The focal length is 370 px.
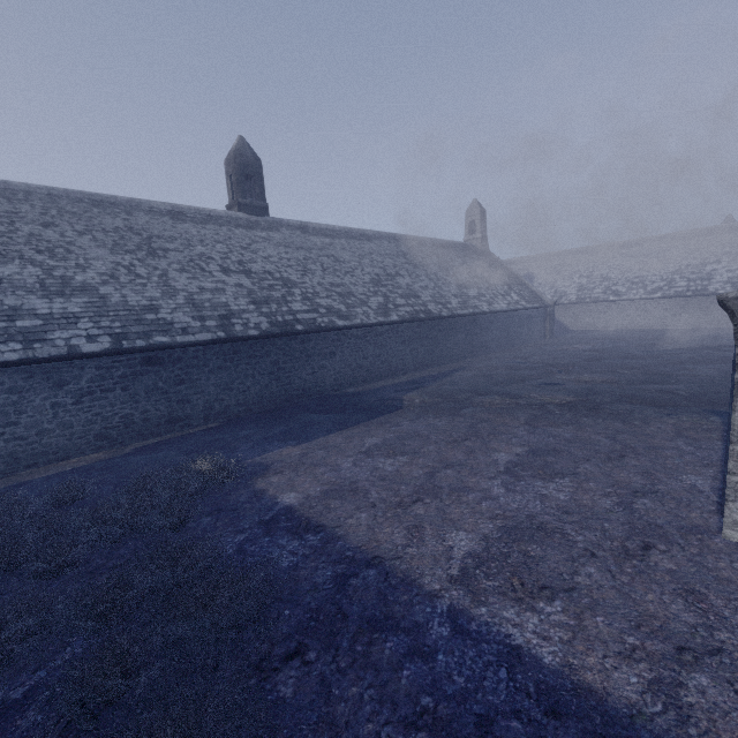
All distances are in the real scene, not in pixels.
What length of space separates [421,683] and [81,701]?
9.70 feet

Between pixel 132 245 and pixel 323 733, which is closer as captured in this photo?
pixel 323 733

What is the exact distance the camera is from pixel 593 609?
4062mm

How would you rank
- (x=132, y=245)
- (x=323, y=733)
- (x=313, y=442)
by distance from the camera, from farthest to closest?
(x=132, y=245) > (x=313, y=442) > (x=323, y=733)

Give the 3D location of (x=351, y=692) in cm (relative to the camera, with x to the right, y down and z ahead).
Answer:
(-16, 295, 337)

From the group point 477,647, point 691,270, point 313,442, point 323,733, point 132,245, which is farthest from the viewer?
point 691,270

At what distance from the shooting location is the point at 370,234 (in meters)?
25.8

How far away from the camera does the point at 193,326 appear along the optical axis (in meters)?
12.5

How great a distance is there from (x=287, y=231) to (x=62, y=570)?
19144 millimetres

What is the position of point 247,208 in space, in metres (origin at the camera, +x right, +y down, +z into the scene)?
(-6.53, -8.64, 19.81)

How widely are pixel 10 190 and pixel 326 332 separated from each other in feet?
41.0

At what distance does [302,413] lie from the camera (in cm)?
1326

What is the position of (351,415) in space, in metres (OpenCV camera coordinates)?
(-0.61, 1.58, 12.49)

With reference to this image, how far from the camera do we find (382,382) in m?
18.0

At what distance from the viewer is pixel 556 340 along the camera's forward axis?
99.2 feet

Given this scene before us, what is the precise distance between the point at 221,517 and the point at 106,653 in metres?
3.23

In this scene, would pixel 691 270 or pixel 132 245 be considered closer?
pixel 132 245

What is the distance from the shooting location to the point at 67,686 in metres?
3.31

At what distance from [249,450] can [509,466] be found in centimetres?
649

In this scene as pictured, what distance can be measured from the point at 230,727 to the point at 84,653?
192 cm

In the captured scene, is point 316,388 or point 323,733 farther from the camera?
point 316,388

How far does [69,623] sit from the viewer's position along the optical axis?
3992mm

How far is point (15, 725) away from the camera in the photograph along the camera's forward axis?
3.29 m
